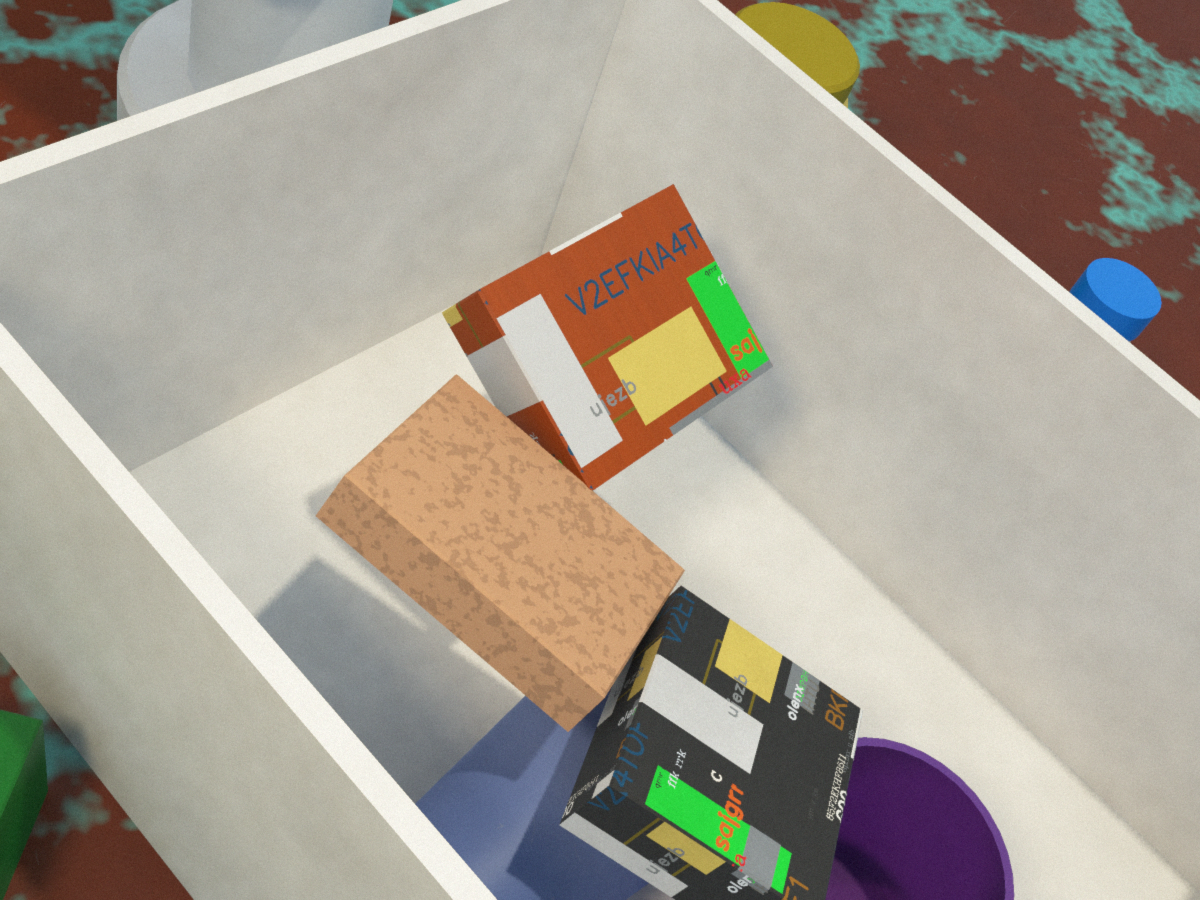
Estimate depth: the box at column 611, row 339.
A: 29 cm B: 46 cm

B

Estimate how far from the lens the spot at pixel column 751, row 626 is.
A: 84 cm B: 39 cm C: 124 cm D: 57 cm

D

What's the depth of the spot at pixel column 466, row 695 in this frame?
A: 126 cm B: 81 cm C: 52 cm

C

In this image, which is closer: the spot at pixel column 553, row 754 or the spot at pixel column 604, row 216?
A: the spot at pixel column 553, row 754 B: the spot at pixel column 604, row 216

A

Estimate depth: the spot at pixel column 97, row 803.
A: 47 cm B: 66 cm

A

